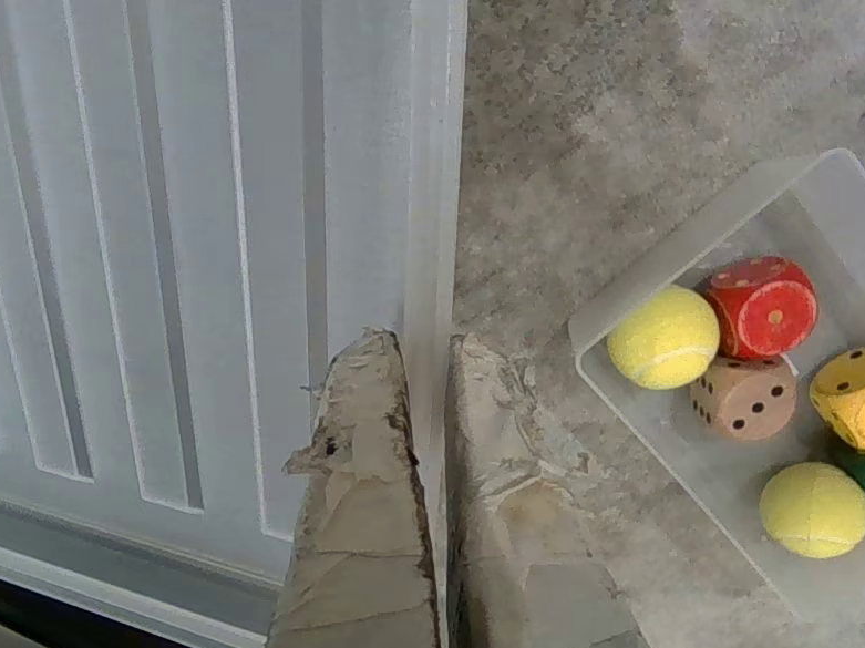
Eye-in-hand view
Give your best guess for how wide the red die at (761, 307) is. Roughly is fine. Answer: 5 cm
Range to the tan die at (745, 398)? Roughly is fine. Answer: 44 cm
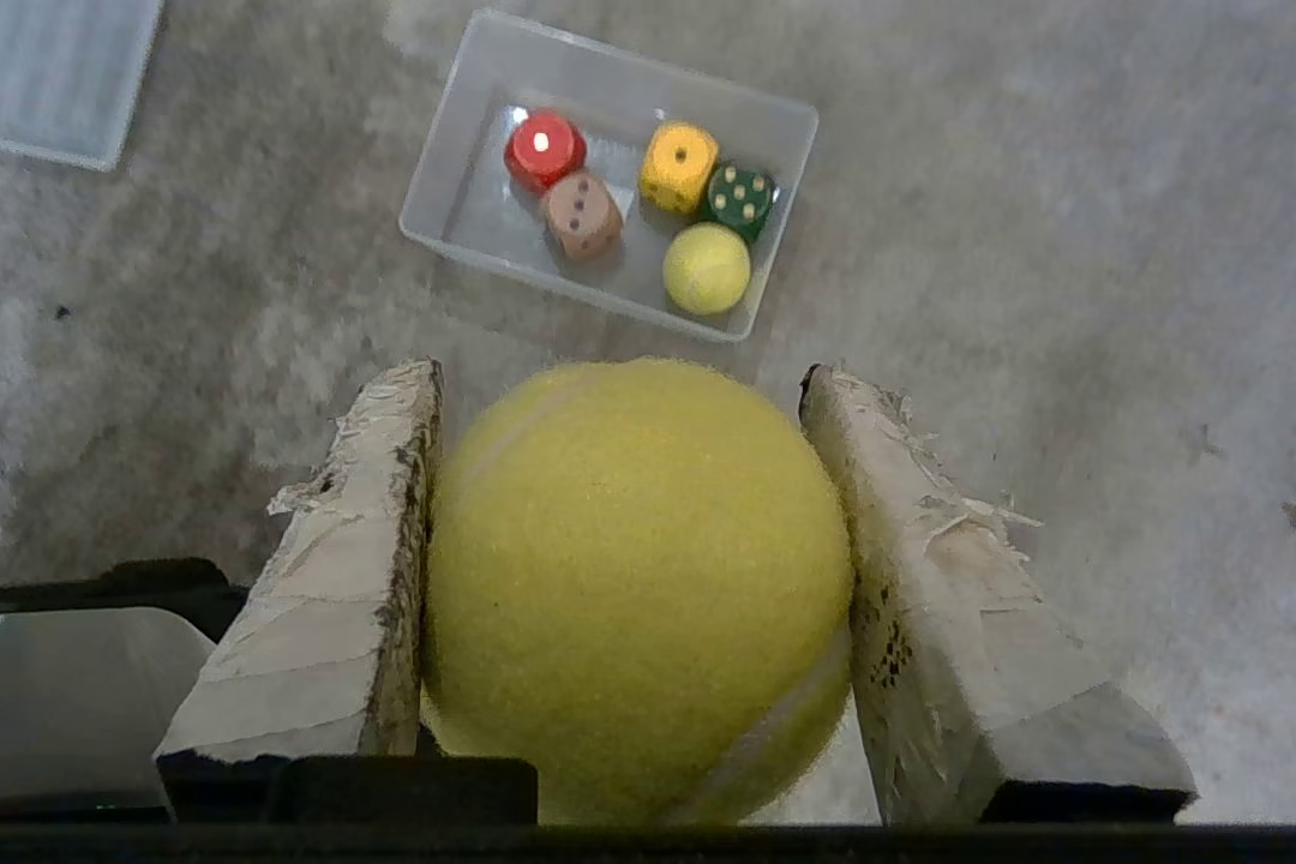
Give your best guess for how wide the yellow die at (678, 166) is. Roughly is fine. Answer: 5 cm
Range to the dark green die at (739, 201)? Roughly is fine. Answer: 56 cm
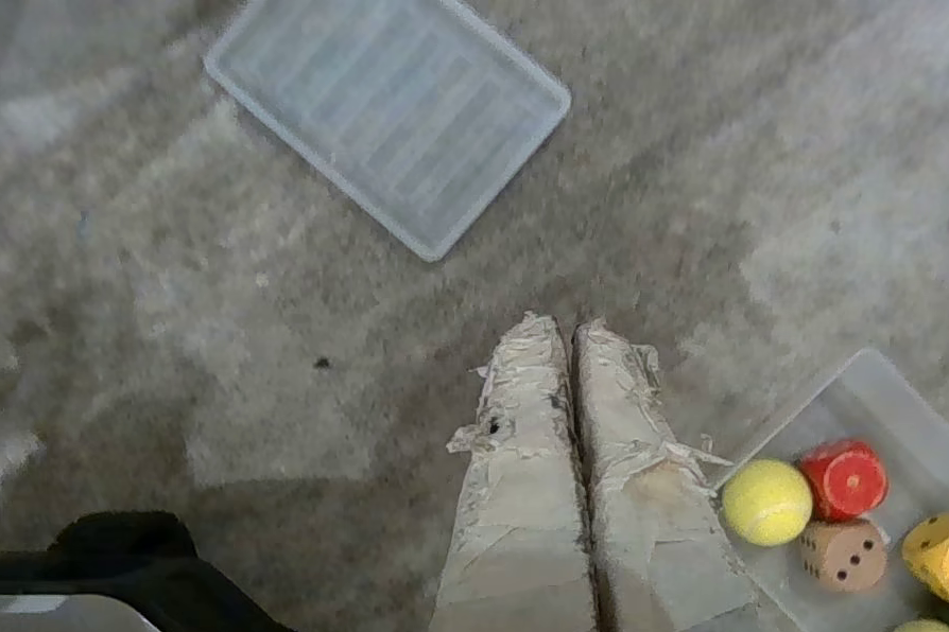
Range to the flat white ribbed panel? Roughly is fine. Answer: 58 cm
